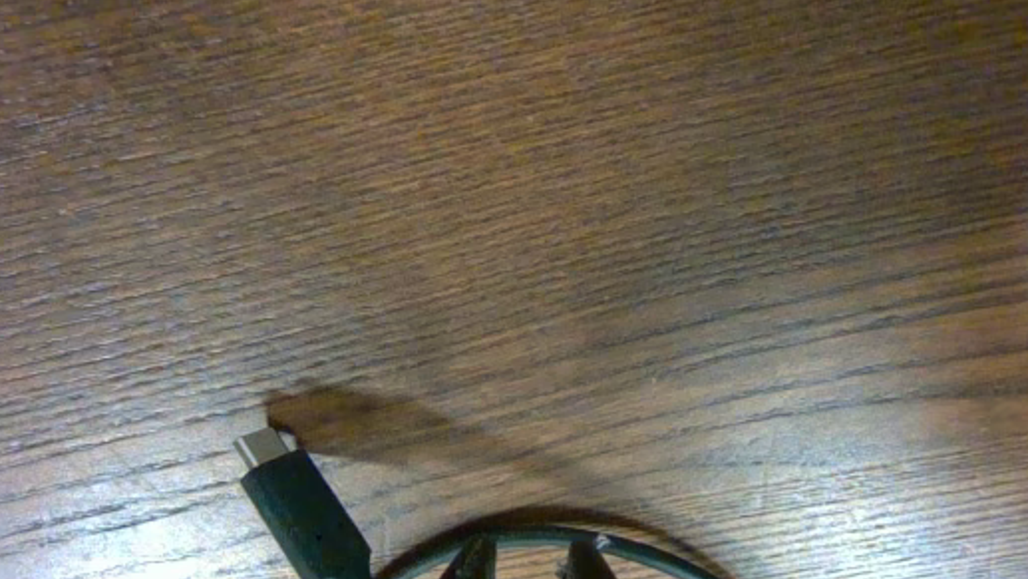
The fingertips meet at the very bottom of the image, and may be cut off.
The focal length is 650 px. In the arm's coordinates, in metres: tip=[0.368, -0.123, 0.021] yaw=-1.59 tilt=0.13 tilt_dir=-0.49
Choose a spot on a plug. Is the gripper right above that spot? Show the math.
Plug: pixel (317, 534)
Spot straight below the gripper: (531, 464)
Error right in the picture ~ -0.037 m
Error up in the picture ~ -0.004 m
Picture right, in the arm's axes = (cos(yaw), sin(yaw)) = (cos(-1.59), sin(-1.59)) = (-0.019, -1.000)
Picture up, in the arm's axes = (-sin(yaw), cos(yaw)) = (1.000, -0.019)
Move = error right * picture right + error up * picture up = -0.037 * (-0.019, -1.000) + (-0.004) * (1.000, -0.019) = (-0.003, 0.037) m
Goal = tip + move = (0.368, -0.123) + (-0.003, 0.037) = (0.365, -0.086) m
Length of the move = sqrt((-0.003)**2 + 0.037**2) = 0.037 m
Lined up (within 0.02 m)? 0.037 >= 0.02, so no
